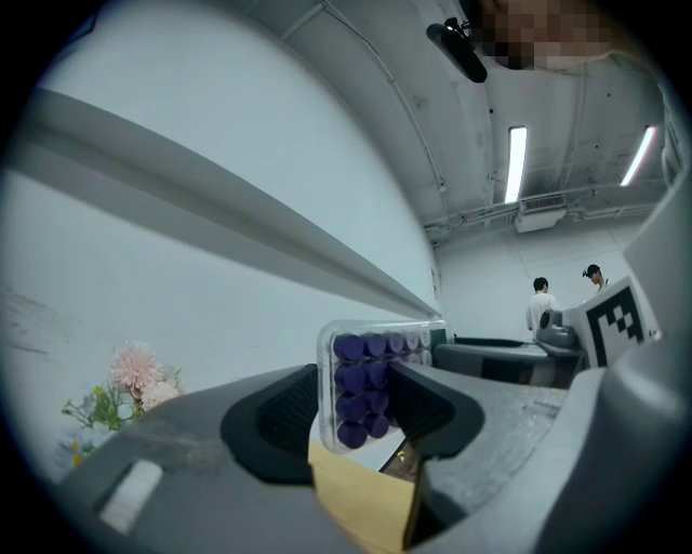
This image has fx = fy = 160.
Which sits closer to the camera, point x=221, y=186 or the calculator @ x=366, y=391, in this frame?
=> The calculator @ x=366, y=391, by the look of it.
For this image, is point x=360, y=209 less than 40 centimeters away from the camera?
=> no
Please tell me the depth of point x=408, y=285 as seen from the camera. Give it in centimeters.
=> It's about 121.7 centimeters away.
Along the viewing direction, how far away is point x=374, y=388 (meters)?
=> It's 0.104 meters away.
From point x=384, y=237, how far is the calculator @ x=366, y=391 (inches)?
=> Somewhere around 37.9 inches.
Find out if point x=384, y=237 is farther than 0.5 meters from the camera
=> yes
